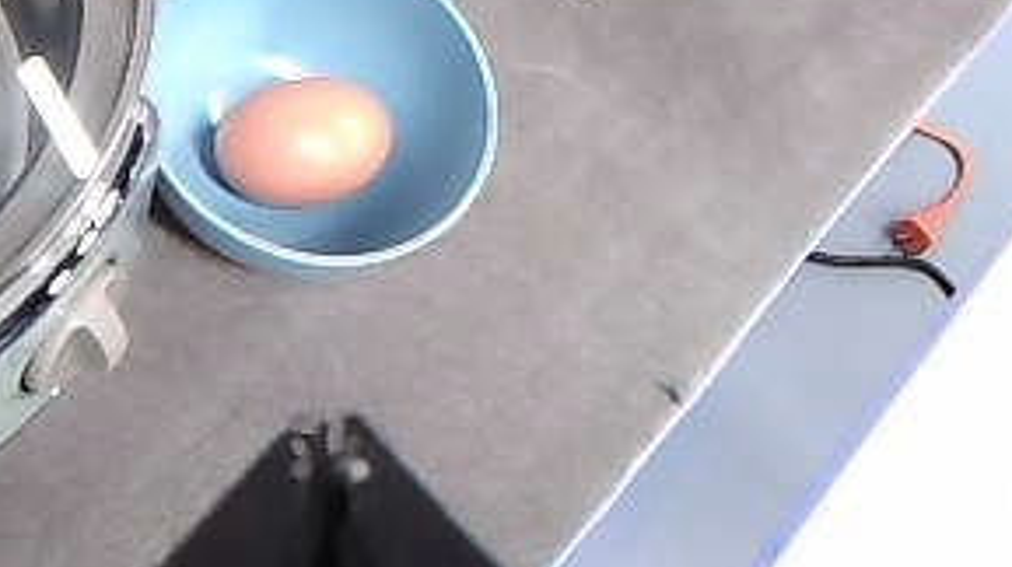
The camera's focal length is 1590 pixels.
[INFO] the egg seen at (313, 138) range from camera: 49.9 cm
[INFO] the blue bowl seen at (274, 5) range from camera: 52.2 cm
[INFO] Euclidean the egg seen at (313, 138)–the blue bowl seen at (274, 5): 5.1 cm
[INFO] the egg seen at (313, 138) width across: 5.7 cm
